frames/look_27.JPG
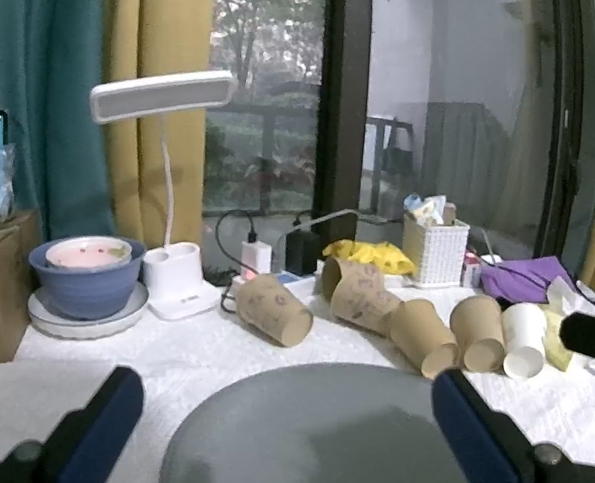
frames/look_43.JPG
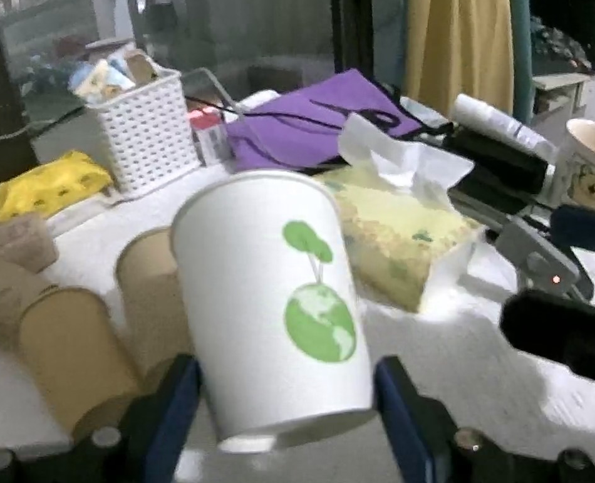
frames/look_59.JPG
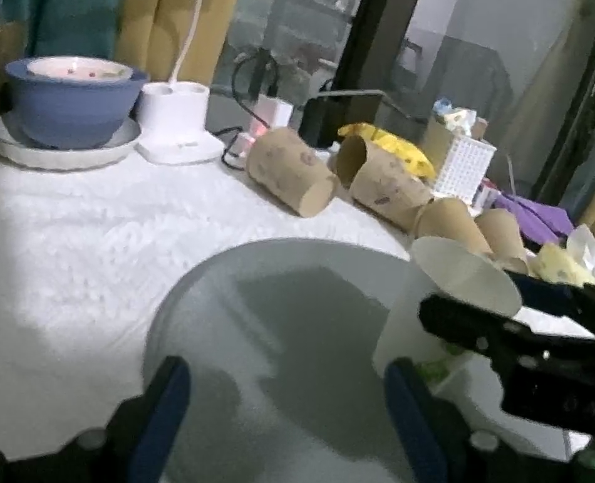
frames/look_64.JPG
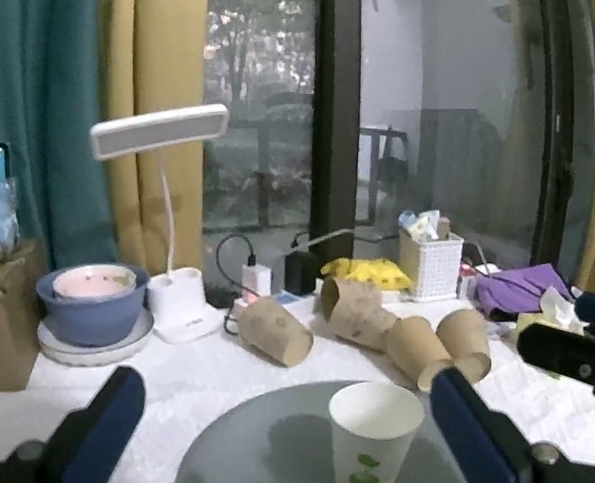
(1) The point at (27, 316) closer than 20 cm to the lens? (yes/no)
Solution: no
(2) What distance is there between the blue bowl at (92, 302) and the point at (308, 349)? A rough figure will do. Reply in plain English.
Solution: Just about 28 cm.
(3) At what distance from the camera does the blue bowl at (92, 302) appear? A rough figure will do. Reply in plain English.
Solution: Maybe 41 cm.
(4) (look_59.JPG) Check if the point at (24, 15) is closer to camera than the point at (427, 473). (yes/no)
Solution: no
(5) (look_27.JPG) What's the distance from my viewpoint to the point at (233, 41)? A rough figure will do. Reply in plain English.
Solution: 64 cm, roughly.
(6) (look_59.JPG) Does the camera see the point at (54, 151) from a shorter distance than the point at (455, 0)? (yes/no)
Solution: yes
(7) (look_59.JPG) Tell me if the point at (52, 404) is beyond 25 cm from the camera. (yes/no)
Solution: no
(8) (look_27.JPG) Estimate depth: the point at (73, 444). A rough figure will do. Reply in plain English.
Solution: 7 cm, roughly.
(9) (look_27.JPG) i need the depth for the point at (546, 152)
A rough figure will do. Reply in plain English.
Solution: I'd estimate 110 cm.
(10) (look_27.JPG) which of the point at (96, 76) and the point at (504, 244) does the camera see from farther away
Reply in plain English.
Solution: The point at (504, 244).
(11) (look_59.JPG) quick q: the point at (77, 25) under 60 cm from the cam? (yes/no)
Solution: yes
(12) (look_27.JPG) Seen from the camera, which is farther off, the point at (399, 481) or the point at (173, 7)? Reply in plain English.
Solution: I'd go with the point at (173, 7).
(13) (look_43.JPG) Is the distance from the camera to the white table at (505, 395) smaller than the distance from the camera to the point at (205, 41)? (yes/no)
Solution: yes
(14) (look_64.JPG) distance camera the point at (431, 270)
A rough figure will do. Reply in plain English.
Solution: 67 cm.
